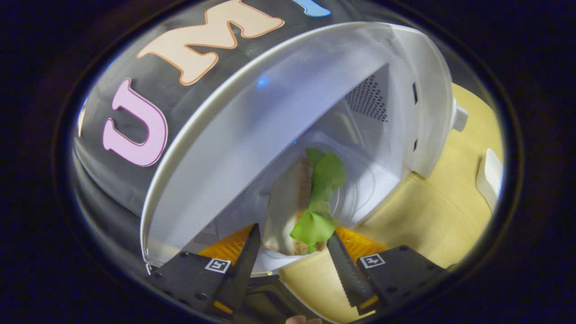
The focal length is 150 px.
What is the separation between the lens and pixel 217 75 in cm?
23.1

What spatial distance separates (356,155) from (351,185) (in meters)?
0.07

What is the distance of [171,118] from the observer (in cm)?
25.1

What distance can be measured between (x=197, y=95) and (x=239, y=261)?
0.40 metres

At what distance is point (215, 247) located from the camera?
87 mm

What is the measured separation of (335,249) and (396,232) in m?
0.15

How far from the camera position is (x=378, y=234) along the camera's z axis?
0.17 metres

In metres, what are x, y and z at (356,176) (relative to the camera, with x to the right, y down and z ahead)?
(0.118, 0.022, 0.230)

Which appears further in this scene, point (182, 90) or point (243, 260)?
point (182, 90)

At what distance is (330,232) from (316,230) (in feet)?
0.05

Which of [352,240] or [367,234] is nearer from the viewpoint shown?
[352,240]

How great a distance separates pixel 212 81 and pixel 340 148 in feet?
1.10

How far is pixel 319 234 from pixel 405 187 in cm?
18.1

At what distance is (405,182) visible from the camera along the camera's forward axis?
0.586 ft

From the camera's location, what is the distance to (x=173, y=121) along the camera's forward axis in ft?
0.84

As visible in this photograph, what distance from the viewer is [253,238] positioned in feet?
0.38

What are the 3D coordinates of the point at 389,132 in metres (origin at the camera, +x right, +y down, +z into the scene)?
(0.110, -0.041, 0.126)

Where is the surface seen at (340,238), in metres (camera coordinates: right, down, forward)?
(0.044, 0.070, 0.102)

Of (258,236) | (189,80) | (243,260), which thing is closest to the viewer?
(243,260)

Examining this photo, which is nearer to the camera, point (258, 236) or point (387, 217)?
point (258, 236)

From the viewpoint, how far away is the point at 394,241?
0.15 metres

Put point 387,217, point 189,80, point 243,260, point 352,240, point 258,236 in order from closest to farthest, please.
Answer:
1. point 243,260
2. point 352,240
3. point 258,236
4. point 387,217
5. point 189,80

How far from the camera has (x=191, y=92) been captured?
259mm
